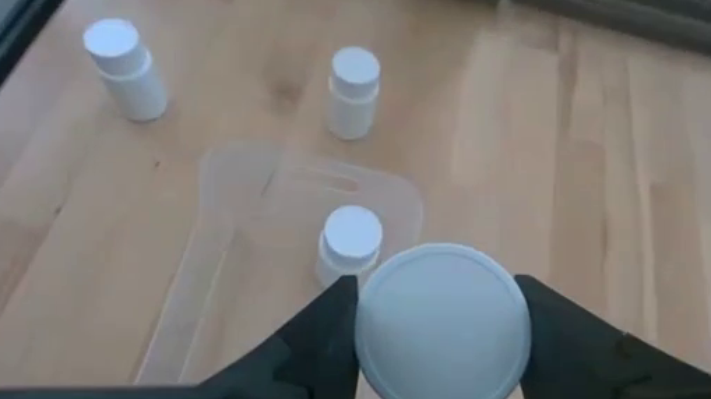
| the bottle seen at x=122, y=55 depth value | 310 mm |
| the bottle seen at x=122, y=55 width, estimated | 38 mm |
